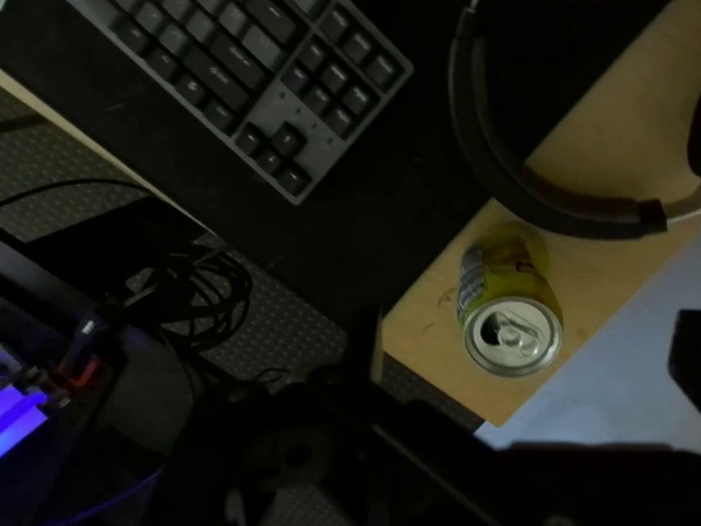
Q1. Does the can near (515, 293) stretch wider than 5 inches?
A1. No

Q2. Work out how far the keyboard near (270, 88) is from the can near (515, 293). Roughly is fine. Say it as you would aloud.
A2. Eight inches

Q3. For this image, determine the depth of the keyboard near (270, 88). Roughly is fine. Say it as you would aloud.
A3. Fourteen inches

